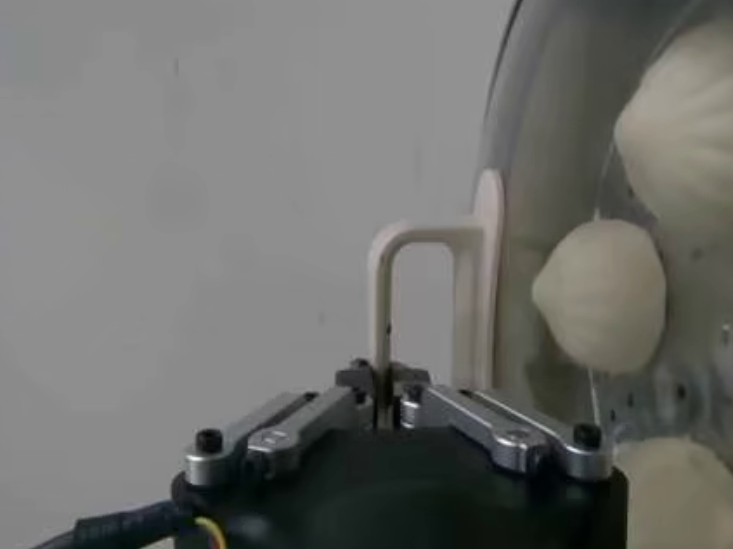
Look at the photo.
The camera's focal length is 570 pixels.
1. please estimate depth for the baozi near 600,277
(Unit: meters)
About 0.266 meters from the camera.
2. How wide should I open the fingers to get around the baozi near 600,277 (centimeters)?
Somewhere near 6.1 centimeters.
